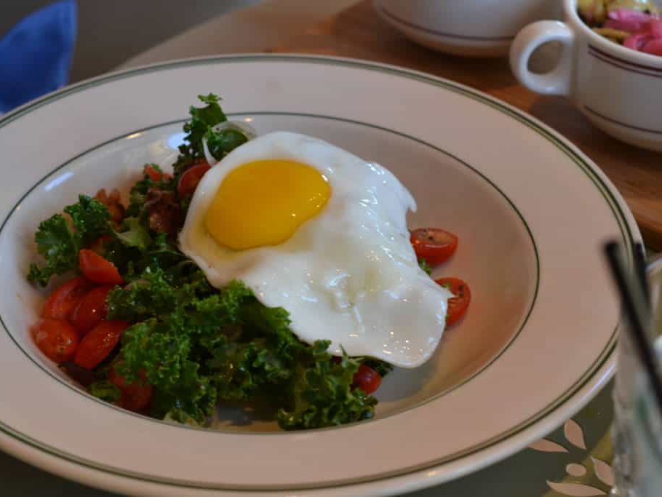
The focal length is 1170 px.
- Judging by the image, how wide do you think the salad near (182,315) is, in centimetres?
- 13.7 centimetres
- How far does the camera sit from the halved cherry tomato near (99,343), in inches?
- 17.3 inches
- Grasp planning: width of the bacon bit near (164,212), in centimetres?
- 1.4 centimetres
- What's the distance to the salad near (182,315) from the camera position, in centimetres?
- 41.9 centimetres
